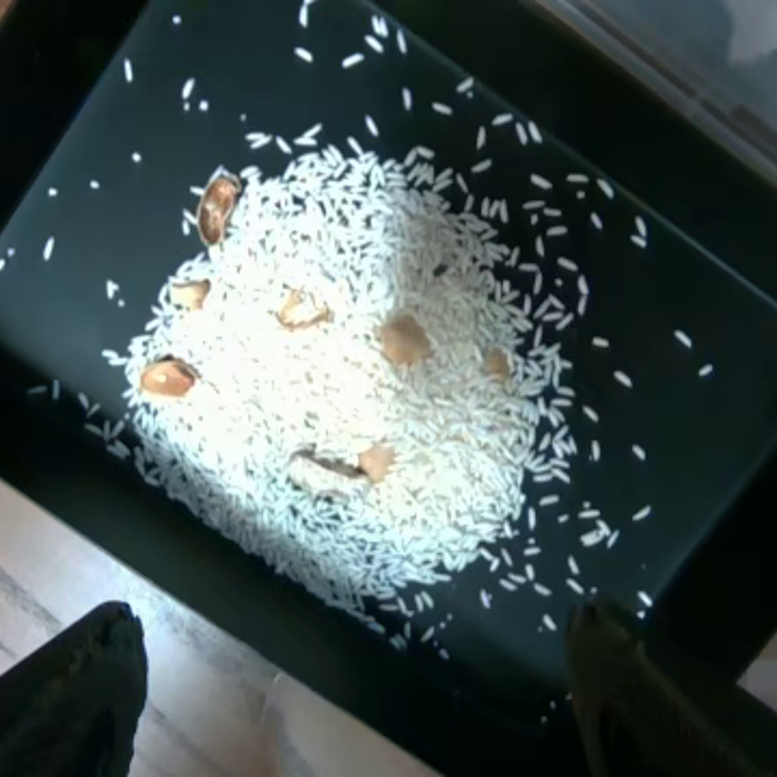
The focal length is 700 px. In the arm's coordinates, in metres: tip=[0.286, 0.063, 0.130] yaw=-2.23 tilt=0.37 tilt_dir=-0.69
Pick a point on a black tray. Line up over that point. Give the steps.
Black tray: pixel (726, 560)
Spot straight below the gripper: (343, 459)
Error right in the image ≈ 0.126 m
Error up in the image ≈ -0.032 m
Image right, in the arm's axes = (cos(yaw), sin(yaw)) = (cos(-2.23), sin(-2.23)) = (-0.612, -0.790)
Image up, in the arm's axes = (-sin(yaw), cos(yaw)) = (0.790, -0.612)
Move = error right × image right + error up × image up = 0.126 × (-0.612, -0.790) + (-0.032) × (0.790, -0.612) = (-0.102, -0.080) m
Goal = tip + move = (0.286, 0.063) + (-0.102, -0.080) = (0.184, -0.017) m
Length of the move = √((-0.102)² + (-0.080)²) = 0.130 m
Already lined up (within 0.02 m)? 0.130 ≥ 0.02, so no
